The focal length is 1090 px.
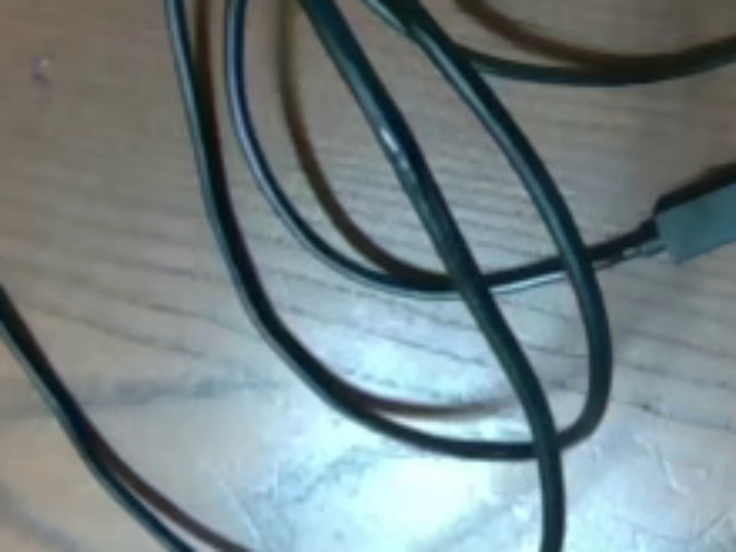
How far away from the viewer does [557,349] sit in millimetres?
276

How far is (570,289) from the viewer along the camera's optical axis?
0.890 feet

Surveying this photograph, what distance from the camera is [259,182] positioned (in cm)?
28.6

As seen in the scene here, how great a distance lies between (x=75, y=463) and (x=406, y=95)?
143 mm

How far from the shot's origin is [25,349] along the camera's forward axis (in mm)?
317

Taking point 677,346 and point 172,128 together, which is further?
point 172,128

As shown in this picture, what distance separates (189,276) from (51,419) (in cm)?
6.2

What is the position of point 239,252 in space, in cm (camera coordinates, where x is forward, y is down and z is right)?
(29.5, -0.6, -3.2)

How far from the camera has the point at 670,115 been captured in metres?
0.255

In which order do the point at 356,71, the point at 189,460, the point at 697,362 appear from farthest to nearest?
the point at 189,460 > the point at 697,362 > the point at 356,71

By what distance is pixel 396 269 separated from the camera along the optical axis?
0.284 metres

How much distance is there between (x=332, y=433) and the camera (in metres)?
0.299

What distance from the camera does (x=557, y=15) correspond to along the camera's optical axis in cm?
25.8

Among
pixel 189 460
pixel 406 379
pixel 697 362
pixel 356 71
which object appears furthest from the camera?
pixel 189 460

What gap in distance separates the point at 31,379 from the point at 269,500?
73 mm

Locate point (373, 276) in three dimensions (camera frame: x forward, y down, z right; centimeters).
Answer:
(28.3, 0.0, 0.2)

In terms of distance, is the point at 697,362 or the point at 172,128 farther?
the point at 172,128

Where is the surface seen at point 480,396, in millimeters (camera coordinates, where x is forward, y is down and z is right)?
(285, 32, 30)

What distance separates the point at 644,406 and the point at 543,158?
6.9 cm

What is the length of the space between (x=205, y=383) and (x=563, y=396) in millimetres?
98

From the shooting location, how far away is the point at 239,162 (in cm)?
29.0

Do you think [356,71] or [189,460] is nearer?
[356,71]
